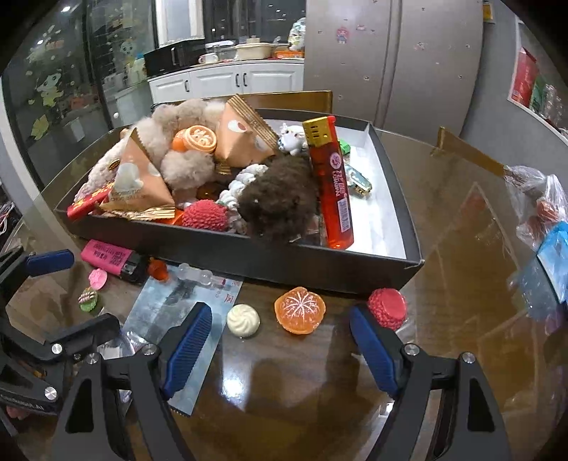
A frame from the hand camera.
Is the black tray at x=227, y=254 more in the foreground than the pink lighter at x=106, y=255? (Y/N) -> Y
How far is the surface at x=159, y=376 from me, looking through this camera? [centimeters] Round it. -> 6 cm
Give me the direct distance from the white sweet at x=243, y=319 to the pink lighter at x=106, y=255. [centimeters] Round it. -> 13 cm
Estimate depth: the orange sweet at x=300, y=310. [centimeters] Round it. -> 11 cm
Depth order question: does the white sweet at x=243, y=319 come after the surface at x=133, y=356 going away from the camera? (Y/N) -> Y
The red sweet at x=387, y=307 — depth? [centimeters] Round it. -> 10 cm
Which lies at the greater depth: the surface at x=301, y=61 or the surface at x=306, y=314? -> the surface at x=301, y=61
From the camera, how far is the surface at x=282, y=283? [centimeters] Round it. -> 13 cm
